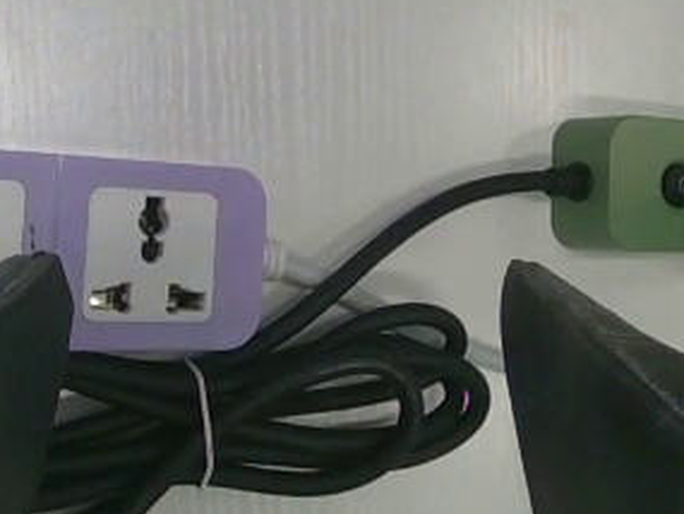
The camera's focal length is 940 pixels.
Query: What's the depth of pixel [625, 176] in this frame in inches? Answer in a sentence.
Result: It's 12.2 inches away.
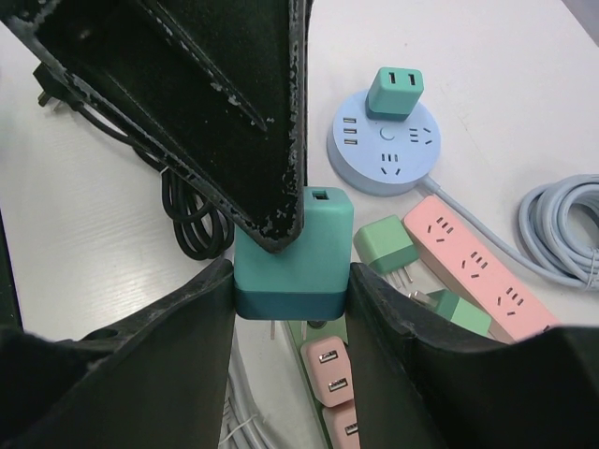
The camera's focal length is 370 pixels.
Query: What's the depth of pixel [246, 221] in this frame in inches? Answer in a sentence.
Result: It's 4.3 inches away.
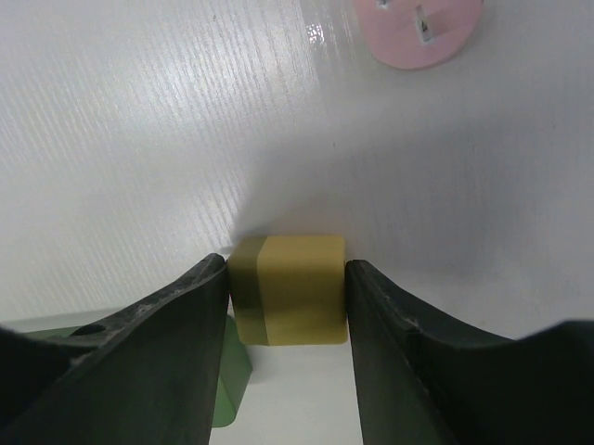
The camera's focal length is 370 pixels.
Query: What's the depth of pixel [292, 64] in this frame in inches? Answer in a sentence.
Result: It's 5.2 inches away.
